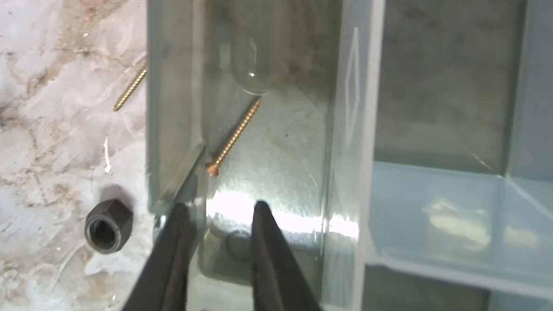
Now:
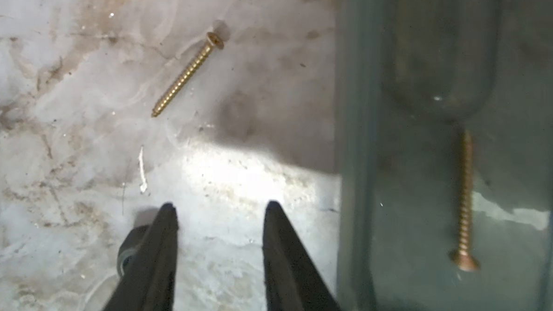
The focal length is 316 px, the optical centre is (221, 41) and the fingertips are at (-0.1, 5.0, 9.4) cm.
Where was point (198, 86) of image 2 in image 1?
[148, 87]
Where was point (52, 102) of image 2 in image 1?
[38, 102]
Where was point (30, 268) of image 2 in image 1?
[14, 245]
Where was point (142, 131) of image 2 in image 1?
[107, 123]
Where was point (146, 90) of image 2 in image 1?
[110, 91]
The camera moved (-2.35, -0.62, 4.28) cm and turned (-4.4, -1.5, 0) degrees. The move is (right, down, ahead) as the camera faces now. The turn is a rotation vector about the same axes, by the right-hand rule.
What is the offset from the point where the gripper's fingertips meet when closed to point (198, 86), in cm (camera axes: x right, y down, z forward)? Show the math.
Same point in image 1: (148, 87)
Lens distortion: small
Corrected for the turn = (148, 87) rotated by (4.4, 1.5, 0) degrees = (157, 62)
Parallax in x = 157 − 198 = -41 px
Pixels from centre = 157 − 221 = -64 px
Depth = (focal length × move right − pixels from centre × move ahead) / parallax = (316 × (-2.35) − (-64) × 4.28) / (-41) = (-742.6 − (-273.92)) / (-41) = -468.68 / (-41) = 11.4 cm
Right of the camera = (x − centre x) × depth / focal length = (198 − 221) × 11.4 / 316 = -0.8 cm
Down from the camera = (y − centre y) × depth / focal length = (86 − 41) × 11.4 / 316 = 1.6 cm
From the fingertips = (right, down, depth) − fingertips = (-0.8, 1.6, 11.4) − (-0.1, 5.0, 9.4) = (-0.7, -3.4, 2.0) cm
Between the fingers? no
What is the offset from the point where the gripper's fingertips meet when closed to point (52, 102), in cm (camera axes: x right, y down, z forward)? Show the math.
Same point in image 1: (38, 102)
Lens distortion: small
Corrected for the turn = (38, 102) rotated by (4.4, 1.5, 0) degrees = (51, 76)
Parallax in y = 76 − 102 = -26 px
Pixels from centre = 76 − 41 = 35 px
Depth = (focal length × move down − pixels from centre × move ahead) / parallax = (316 × (-0.62) − 35 × 4.28) / (-26) = (-195.92 − 149.8) / (-26) = -345.72 / (-26) = 13.3 cm
Right of the camera ≈ -7.1 cm
Down from the camera ≈ 2.4 cm
From the fingertips = (right, down, depth) − fingertips = (-7.1, 2.4, 13.3) − (-0.1, 5.0, 9.4) = (-7.0, -2.6, 3.9) cm
Between the fingers? no
